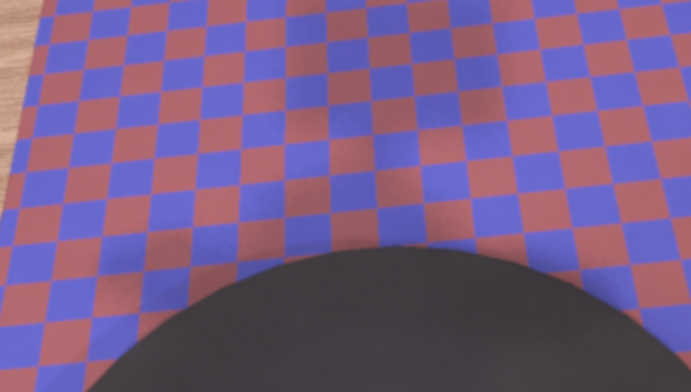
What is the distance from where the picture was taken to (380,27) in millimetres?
546

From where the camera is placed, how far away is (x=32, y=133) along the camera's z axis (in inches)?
21.16

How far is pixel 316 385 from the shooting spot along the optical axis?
0.434m

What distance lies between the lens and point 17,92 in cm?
174.7
